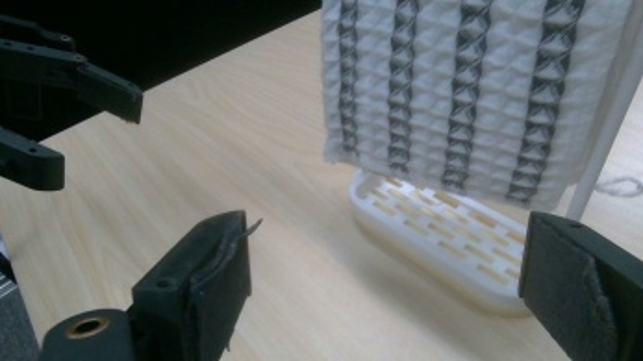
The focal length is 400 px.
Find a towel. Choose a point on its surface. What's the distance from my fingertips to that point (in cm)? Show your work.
Where the fingertips would meet: pixel (379, 238), depth ≈ 11.2 cm
Towel: pixel (467, 67), depth ≈ 17.7 cm
Ahead = object depth - fingertip depth = 17.7 - 11.2 = 6.5 cm
Right of the fingertips ≈ 4.4 cm
Down from the fingertips ≈ -7.1 cm
Total distance = √(ahead² + right² + down²) = √(6.5² + 4.4² + (-7.1)²) = 10.6 cm
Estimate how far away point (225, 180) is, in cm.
37.9
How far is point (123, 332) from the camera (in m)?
0.060
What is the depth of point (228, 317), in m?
0.081
